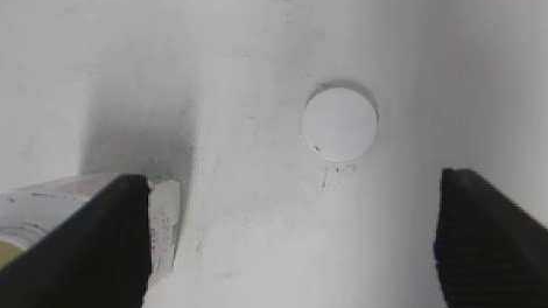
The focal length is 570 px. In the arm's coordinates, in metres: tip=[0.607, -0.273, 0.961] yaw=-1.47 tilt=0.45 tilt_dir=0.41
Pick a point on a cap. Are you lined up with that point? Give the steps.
Cap: pixel (341, 123)
Going straight down, the gripper lands at: (336, 143)
Gap right in the picture ≈ 0.003 m
Gap up in the picture ≈ 0.011 m
Picture right, in the arm's axes = (cos(yaw), sin(yaw)) = (cos(-1.47), sin(-1.47)) = (0.101, -0.995)
Picture up, in the arm's axes = (-sin(yaw), cos(yaw)) = (0.995, 0.101)
Move = gap right × picture right + gap up × picture up = 0.003 × (0.101, -0.995) + 0.011 × (0.995, 0.101) = (0.011, -0.002) m
Goal = tip + move = (0.607, -0.273) + (0.011, -0.002) = (0.618, -0.275) m
Distance to move = √(0.011² + (-0.002)²) = 0.011 m
Lined up (within 0.02 m)? 0.011 < 0.02, so yes
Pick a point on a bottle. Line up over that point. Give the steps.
Bottle: pixel (12, 228)
Going straight down, the gripper lands at: (336, 143)
Gap right in the picture ≈ -0.109 m
Gap up in the picture ≈ -0.021 m
Picture right, in the arm's axes = (cos(yaw), sin(yaw)) = (cos(-1.47), sin(-1.47)) = (0.101, -0.995)
Picture up, in the arm's axes = (-sin(yaw), cos(yaw)) = (0.995, 0.101)
Move = gap right × picture right + gap up × picture up = -0.109 × (0.101, -0.995) + (-0.021) × (0.995, 0.101) = (-0.032, 0.106) m
Goal = tip + move = (0.607, -0.273) + (-0.032, 0.106) = (0.575, -0.167) m
Distance to move = √((-0.032)² + 0.106²) = 0.111 m
Already lined up (within 0.02 m)? 0.111 ≥ 0.02, so no
